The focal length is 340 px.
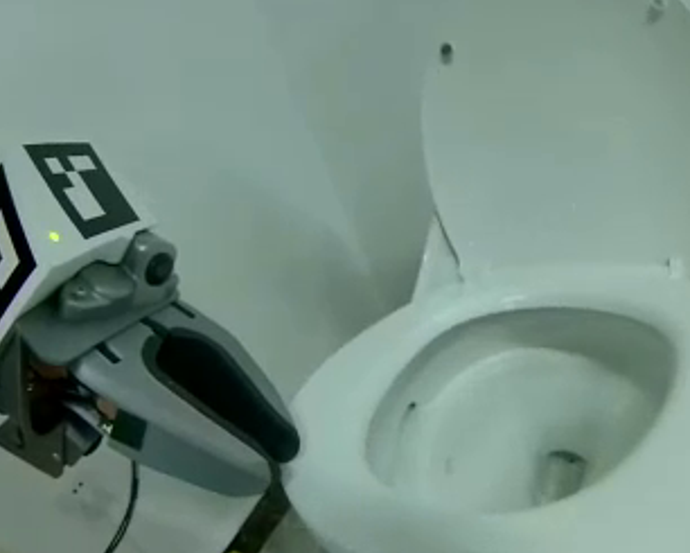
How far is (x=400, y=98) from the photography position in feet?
2.678

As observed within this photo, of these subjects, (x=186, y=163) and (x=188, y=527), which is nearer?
(x=188, y=527)

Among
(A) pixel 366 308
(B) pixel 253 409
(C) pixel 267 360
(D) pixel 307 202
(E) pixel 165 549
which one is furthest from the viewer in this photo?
(A) pixel 366 308

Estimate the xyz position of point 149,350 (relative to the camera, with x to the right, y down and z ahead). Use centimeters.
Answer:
(-10.2, 3.3, 17.1)

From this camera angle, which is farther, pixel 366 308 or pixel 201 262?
pixel 366 308

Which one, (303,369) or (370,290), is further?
(370,290)

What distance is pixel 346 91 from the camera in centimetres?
89.8

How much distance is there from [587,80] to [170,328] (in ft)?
1.592

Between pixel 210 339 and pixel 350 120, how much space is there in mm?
857

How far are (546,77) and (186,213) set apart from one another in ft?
2.329

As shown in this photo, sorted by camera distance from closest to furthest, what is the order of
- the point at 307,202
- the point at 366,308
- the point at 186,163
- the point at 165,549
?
the point at 165,549, the point at 186,163, the point at 307,202, the point at 366,308

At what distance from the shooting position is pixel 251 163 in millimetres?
876

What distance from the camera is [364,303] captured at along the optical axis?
3.560ft

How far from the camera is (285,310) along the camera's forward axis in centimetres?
91.0

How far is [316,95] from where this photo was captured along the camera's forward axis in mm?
961

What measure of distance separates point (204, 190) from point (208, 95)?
22.8cm

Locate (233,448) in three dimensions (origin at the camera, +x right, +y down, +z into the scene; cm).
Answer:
(-5.6, 7.7, 14.9)

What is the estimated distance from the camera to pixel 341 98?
916 millimetres

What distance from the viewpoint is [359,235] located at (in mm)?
1091

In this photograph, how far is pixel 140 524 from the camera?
520 millimetres

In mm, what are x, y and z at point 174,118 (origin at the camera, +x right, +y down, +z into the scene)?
(-378, -356, 759)

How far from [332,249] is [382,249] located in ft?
0.543

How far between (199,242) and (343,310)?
1.442 ft
